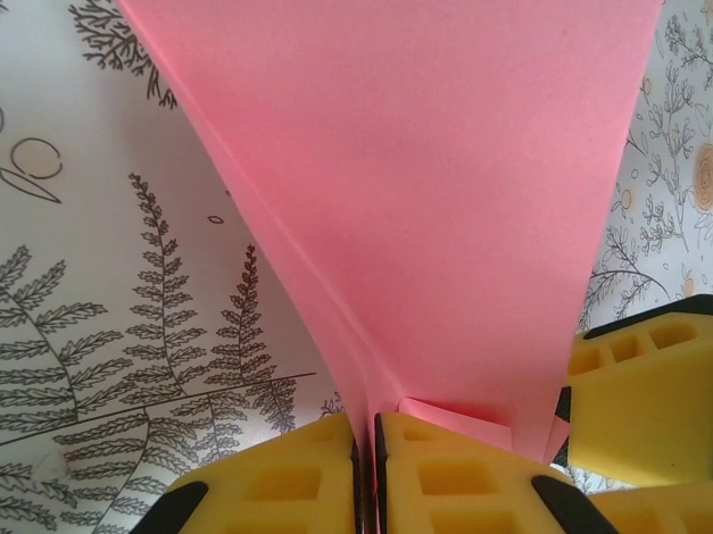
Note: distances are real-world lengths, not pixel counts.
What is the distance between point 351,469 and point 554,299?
0.247 feet

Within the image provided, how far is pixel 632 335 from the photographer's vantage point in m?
0.128

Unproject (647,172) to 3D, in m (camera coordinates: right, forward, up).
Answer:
(0.142, 0.212, 0.046)

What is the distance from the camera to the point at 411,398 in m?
0.123

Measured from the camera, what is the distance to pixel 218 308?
0.101 m

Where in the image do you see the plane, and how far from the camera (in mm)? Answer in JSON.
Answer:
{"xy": [427, 200], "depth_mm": 106}

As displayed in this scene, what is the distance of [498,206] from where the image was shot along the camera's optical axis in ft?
0.351

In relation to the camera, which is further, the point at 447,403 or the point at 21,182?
the point at 447,403

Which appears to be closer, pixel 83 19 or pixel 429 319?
pixel 83 19

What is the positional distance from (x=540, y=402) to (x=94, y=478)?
0.366 ft

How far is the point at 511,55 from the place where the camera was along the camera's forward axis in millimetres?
96

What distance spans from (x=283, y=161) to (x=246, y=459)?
2.43 inches

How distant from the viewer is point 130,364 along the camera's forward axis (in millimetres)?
91

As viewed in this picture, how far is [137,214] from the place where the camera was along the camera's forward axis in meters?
0.090

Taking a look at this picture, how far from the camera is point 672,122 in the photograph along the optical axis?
22.3 centimetres

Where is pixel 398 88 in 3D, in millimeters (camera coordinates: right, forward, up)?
(9, 99, 40)

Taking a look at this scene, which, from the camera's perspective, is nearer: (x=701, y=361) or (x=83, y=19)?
(x=83, y=19)

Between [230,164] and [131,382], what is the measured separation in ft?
0.167
